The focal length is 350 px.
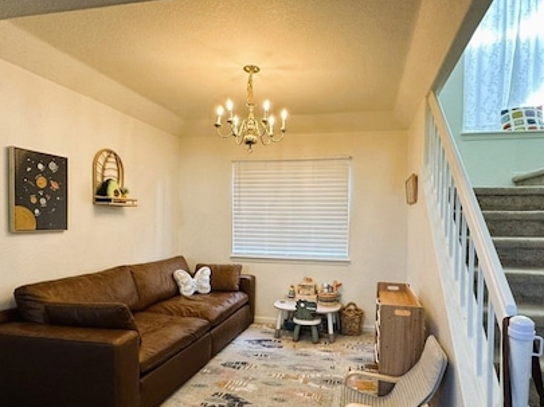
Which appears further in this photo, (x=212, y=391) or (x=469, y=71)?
(x=469, y=71)

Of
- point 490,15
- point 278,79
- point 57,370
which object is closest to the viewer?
point 57,370

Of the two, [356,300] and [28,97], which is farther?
[356,300]

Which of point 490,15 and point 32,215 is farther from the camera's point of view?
point 490,15

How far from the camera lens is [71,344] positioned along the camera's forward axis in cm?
214

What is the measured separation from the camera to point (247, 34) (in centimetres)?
244

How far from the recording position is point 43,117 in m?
3.07

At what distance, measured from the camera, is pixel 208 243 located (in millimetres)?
4935

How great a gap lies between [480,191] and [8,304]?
375cm

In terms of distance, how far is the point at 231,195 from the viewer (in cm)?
487

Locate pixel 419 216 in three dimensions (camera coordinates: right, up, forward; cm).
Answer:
(133, -13, 307)

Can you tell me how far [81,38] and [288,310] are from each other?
323 centimetres

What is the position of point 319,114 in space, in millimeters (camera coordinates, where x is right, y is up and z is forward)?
(562, 1001, 4152)

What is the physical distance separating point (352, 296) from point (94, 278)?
9.42ft

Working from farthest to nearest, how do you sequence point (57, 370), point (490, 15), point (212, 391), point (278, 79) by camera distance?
point (490, 15) → point (278, 79) → point (212, 391) → point (57, 370)

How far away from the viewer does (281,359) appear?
3.36 metres

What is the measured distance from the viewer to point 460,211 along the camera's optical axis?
6.98 ft

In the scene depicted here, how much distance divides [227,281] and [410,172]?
2.54 metres

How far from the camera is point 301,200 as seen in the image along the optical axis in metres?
4.61

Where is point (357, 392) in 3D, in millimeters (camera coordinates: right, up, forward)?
(582, -1277, 2238)

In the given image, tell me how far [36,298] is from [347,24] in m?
2.78

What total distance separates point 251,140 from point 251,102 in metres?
0.34

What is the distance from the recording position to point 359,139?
4.42 m
